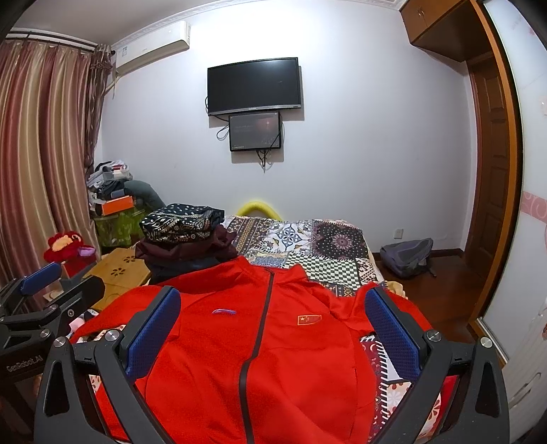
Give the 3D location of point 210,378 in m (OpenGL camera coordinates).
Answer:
(-0.088, -0.219, -0.240)

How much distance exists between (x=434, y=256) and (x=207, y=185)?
7.334ft

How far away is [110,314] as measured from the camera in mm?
456

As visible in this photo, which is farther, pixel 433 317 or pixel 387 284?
pixel 433 317

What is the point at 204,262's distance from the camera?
56.5cm

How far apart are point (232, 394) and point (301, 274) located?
44.2 cm

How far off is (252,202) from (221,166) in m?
0.398

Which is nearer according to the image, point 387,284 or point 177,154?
point 387,284

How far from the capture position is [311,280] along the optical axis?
64.7 centimetres

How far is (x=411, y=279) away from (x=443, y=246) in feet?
2.350

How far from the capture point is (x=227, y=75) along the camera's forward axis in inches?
55.37

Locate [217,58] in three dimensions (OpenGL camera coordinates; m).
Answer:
(-0.462, 1.382, -1.407)

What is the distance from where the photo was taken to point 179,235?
21.05 inches

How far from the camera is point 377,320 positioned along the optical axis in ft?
0.307

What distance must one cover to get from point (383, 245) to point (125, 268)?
1.921m

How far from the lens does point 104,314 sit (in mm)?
460

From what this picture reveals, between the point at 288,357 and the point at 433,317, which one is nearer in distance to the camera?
the point at 288,357

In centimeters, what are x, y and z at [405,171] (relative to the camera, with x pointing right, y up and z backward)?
(110.0, 42.8, -154.9)

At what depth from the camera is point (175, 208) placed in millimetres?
643

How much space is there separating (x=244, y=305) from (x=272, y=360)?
0.824 ft

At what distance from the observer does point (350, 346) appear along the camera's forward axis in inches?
12.01

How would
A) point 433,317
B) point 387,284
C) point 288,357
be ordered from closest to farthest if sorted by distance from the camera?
1. point 288,357
2. point 387,284
3. point 433,317

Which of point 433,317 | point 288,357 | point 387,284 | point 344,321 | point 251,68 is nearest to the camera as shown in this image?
point 288,357
